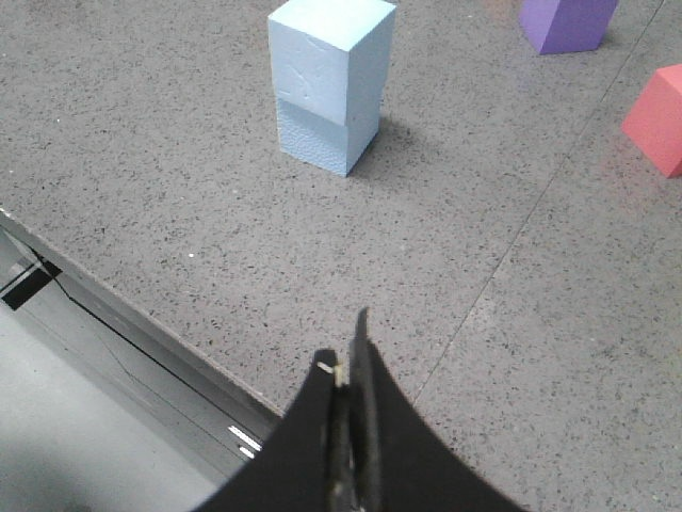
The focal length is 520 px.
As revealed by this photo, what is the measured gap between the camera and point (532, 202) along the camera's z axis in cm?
40.3

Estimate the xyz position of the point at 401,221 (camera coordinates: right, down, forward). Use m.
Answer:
(0.047, -0.016, 0.388)

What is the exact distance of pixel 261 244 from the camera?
0.371 m

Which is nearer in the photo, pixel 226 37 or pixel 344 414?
pixel 344 414

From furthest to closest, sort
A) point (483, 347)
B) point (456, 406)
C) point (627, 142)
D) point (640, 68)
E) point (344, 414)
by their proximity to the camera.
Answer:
point (640, 68), point (627, 142), point (483, 347), point (456, 406), point (344, 414)

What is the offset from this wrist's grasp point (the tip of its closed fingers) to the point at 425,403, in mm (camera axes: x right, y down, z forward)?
(49, 62, 194)

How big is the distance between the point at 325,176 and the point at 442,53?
19.6 centimetres

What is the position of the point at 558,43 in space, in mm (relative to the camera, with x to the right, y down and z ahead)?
(211, -191, 505)

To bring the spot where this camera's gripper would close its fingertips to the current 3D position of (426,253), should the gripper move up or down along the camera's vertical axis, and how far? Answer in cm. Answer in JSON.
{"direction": "up", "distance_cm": 2.5}

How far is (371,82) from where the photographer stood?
36.7 centimetres

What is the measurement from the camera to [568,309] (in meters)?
0.350

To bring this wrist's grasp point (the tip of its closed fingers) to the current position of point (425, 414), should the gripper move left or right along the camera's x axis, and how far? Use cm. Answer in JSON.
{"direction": "right", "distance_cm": 4.8}

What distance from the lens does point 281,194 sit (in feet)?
1.308

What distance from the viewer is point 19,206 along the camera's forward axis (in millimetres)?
383

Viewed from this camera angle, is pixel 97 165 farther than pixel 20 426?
No

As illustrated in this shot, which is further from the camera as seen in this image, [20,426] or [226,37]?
[20,426]

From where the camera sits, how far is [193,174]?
1.335 ft

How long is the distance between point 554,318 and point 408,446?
0.987 feet

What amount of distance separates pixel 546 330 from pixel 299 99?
0.738ft

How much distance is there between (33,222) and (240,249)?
0.149m

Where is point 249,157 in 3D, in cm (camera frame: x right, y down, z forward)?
(-7.0, -6.9, 41.9)

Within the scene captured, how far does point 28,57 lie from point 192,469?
0.872 metres

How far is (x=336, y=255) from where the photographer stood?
1.209ft

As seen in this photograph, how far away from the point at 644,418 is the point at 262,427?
0.772ft

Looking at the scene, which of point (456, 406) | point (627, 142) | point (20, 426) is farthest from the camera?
point (20, 426)

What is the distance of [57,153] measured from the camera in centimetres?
41.4

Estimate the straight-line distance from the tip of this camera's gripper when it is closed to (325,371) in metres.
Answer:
0.019
